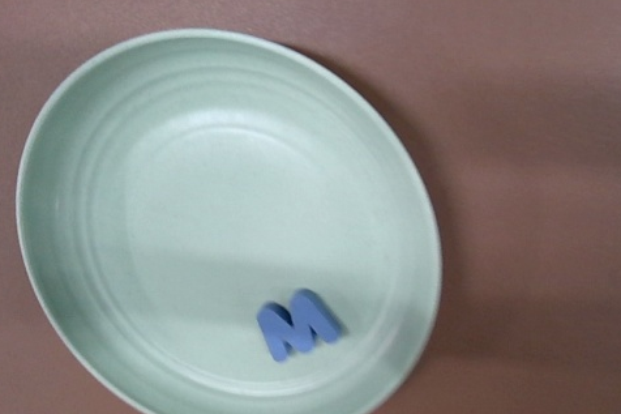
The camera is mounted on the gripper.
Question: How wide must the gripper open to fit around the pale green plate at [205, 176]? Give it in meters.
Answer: About 0.196 meters.

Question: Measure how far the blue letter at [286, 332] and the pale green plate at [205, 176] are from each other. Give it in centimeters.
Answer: About 8.5 centimeters.

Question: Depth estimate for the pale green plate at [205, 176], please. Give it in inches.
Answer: About 9.4 inches.

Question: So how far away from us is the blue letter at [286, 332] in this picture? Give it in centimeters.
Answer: About 25.5 centimeters.

